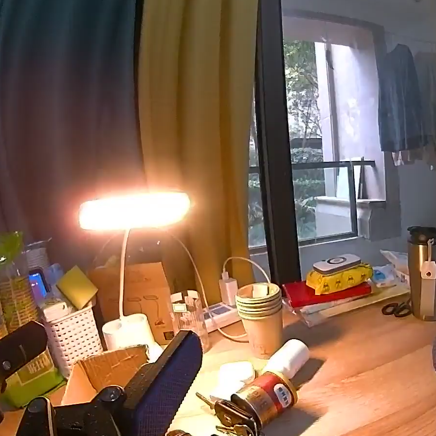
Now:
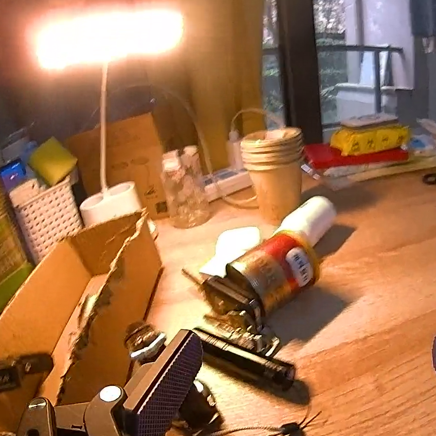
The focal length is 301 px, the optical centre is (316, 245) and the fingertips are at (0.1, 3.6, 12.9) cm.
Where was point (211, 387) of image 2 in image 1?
out of view
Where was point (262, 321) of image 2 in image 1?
[258, 431]
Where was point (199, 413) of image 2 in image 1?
out of view
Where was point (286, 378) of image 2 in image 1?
out of view
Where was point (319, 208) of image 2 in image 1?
[297, 350]
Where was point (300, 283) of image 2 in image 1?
[283, 405]
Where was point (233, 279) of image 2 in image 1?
[237, 403]
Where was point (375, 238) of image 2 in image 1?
[340, 368]
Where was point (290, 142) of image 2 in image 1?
[272, 299]
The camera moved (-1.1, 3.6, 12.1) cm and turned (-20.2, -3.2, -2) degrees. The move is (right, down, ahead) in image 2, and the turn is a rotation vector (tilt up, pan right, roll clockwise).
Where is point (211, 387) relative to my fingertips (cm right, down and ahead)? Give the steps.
Same point in image 1: out of view, so can't triangulate
Depth by eye ≈ 18.5 cm
Right of the camera ≈ -7.4 cm
Down from the camera ≈ 10.0 cm
Offset = (right, down, depth) - fingertips = (-7.4, 10.0, 18.5) - (0.1, 3.6, 12.9) = (-7.5, 6.4, 5.6) cm
Between the fingers? no
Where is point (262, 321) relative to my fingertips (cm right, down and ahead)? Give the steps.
Same point in image 1: (258, 431)
Lens distortion: too large to triangulate
Depth by eye ≈ 22.5 cm
Right of the camera ≈ -4.2 cm
Down from the camera ≈ 5.9 cm
Offset = (right, down, depth) - fingertips = (-4.2, 5.9, 22.5) - (0.1, 3.6, 12.9) = (-4.3, 2.3, 9.6) cm
Between the fingers? no
